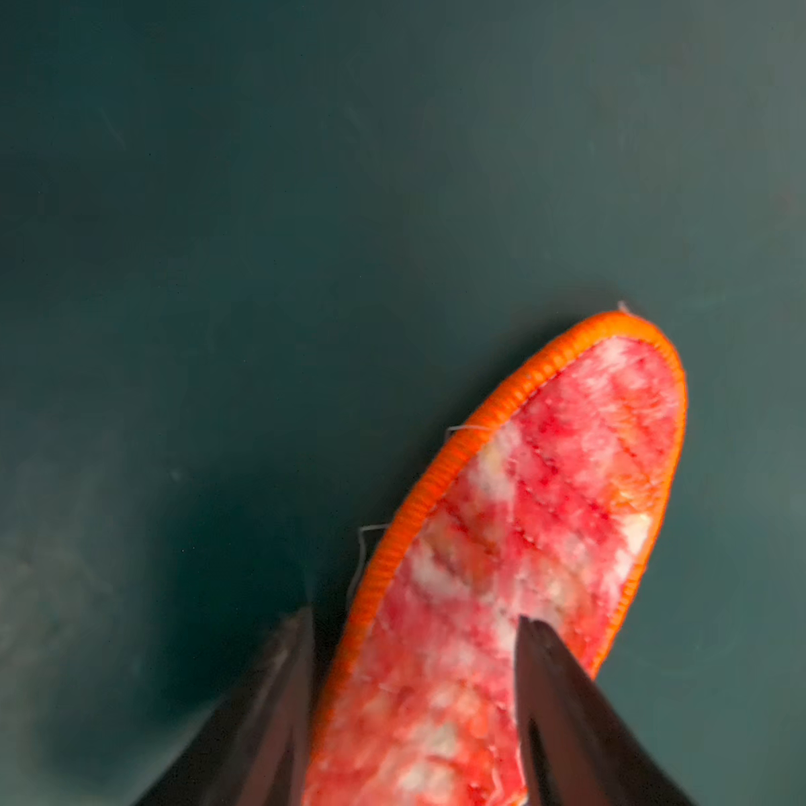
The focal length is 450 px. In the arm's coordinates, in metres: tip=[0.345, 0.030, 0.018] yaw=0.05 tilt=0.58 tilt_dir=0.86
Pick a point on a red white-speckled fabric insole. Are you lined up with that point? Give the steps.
Red white-speckled fabric insole: pixel (534, 535)
Spot straight below the gripper: (419, 646)
Gap right in the picture ≈ 0.029 m
Gap up in the picture ≈ 0.019 m
Picture right, in the arm's axes = (cos(yaw), sin(yaw)) = (cos(0.05), sin(0.05)) = (0.999, 0.050)
Picture up, in the arm's axes = (-sin(yaw), cos(yaw)) = (-0.050, 0.999)
Move = gap right · picture right + gap up · picture up = 0.029 · (0.999, 0.050) + 0.019 · (-0.050, 0.999) = (0.028, 0.020) m
Goal = tip + move = (0.345, 0.030) + (0.028, 0.020) = (0.373, 0.050) m
Length of the move = √(0.028² + 0.020²) = 0.034 m
Lined up (within 0.02 m)? 0.034 ≥ 0.02, so no
